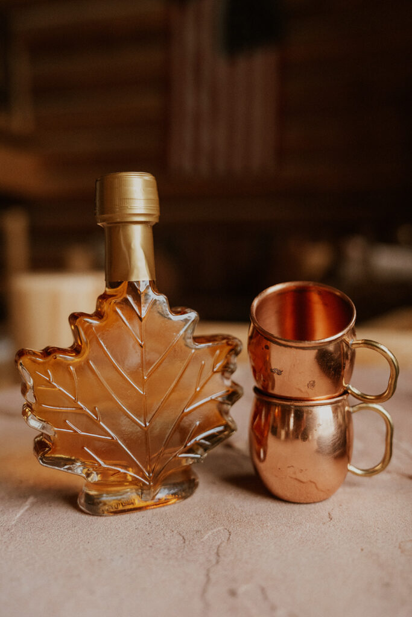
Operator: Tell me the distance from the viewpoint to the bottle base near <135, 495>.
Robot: 37.0 centimetres.
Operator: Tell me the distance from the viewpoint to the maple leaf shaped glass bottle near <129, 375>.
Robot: 36.8 centimetres.
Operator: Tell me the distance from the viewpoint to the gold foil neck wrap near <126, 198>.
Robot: 33.9 centimetres.
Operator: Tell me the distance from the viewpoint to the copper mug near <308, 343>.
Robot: 34.8 centimetres.
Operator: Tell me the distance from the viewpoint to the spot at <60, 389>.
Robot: 36.5 centimetres.
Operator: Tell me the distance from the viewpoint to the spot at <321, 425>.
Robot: 35.9 centimetres.
